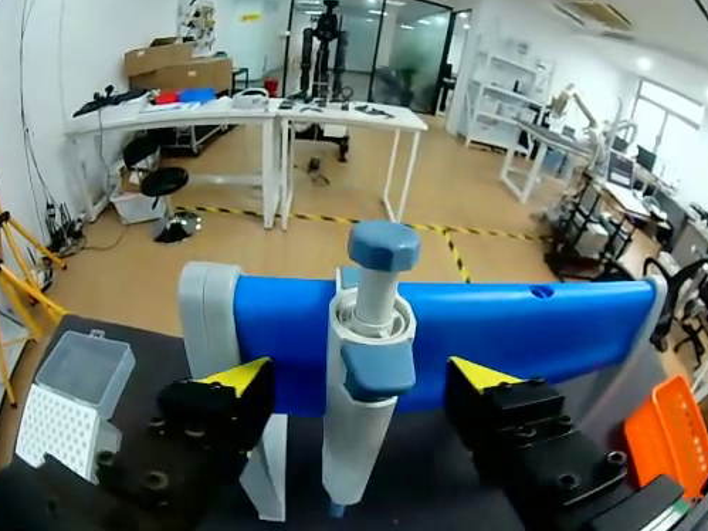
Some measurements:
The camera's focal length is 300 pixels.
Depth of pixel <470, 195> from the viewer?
260.1 cm

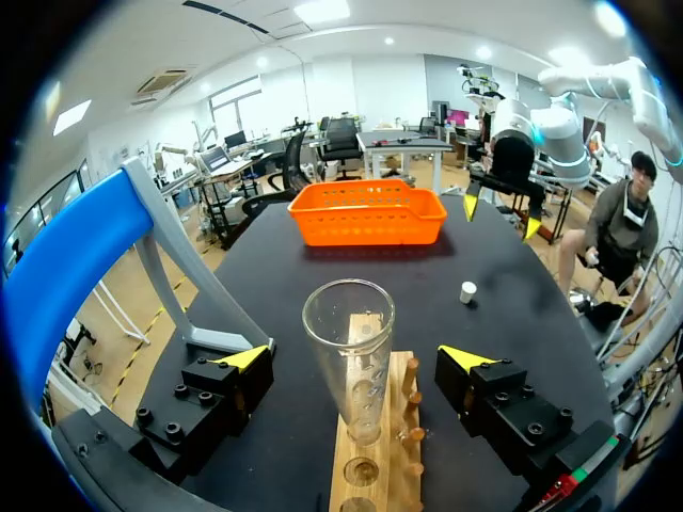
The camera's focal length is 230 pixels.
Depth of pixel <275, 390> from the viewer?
22.6 cm

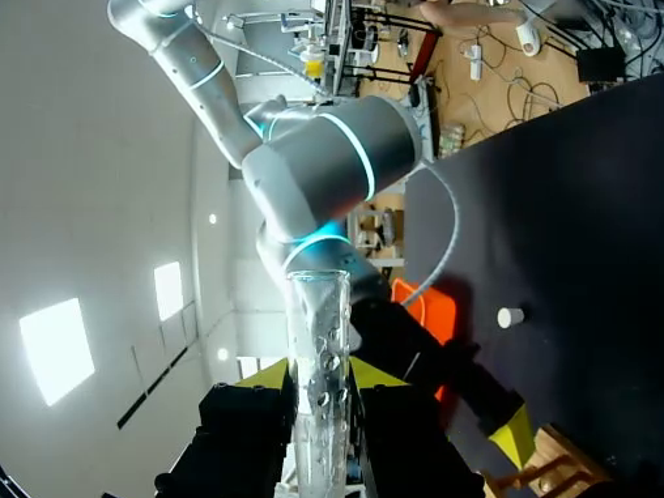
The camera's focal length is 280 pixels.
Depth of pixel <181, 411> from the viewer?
264.0 cm

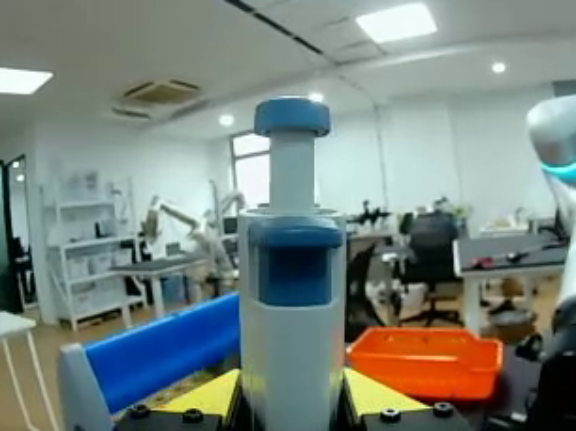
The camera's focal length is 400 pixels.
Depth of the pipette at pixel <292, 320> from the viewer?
7.7 cm

